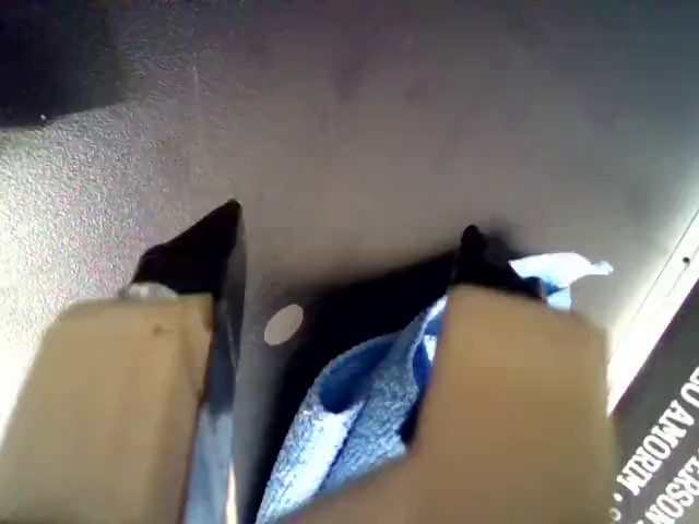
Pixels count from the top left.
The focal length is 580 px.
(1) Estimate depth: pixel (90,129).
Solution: 16.0 centimeters
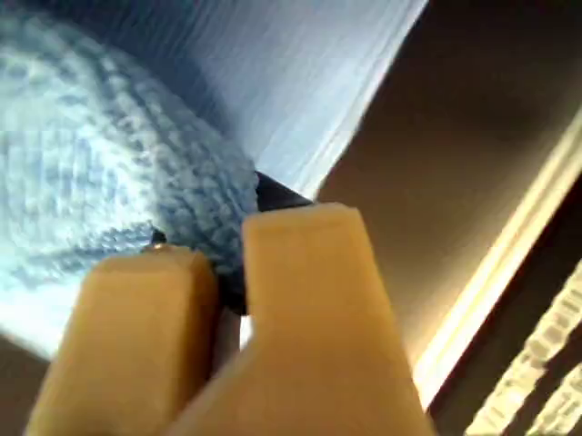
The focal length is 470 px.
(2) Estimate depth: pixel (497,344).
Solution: 46.7 centimeters
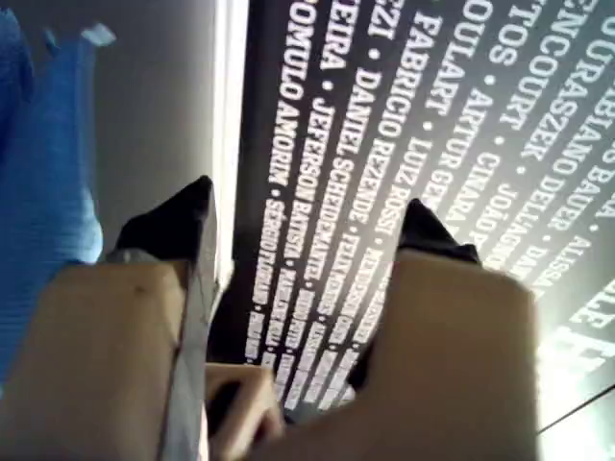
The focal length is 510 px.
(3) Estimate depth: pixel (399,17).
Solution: 52.4 centimeters
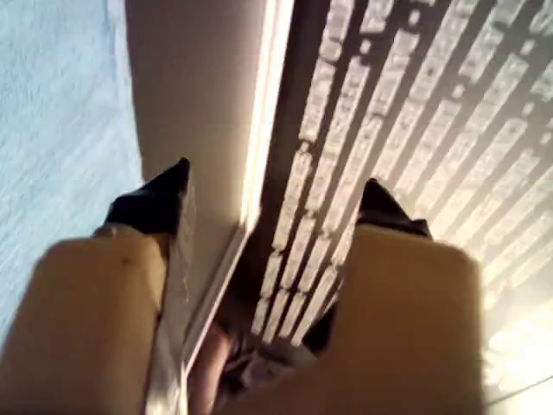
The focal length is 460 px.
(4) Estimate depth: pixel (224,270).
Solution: 77.5 centimeters
